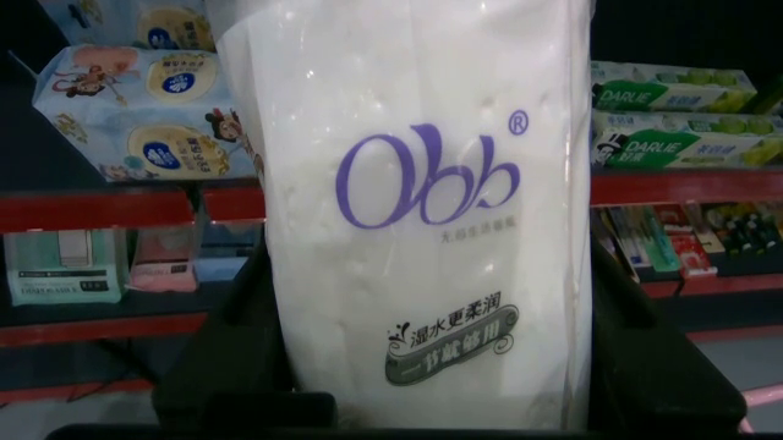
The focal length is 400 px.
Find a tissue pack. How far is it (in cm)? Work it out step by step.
Location: (651, 141)
Edges: (686, 166), (687, 114)
Span in the image = √((687 − 686)² + (166 − 114)²) = 52 px
Physical span ≈ 5.6 cm
Depth = focal length × physical span / span in the image = 400 × 5.6 / 52 = 43.1 cm
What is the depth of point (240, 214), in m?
0.399
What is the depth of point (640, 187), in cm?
43.6
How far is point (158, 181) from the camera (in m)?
0.375
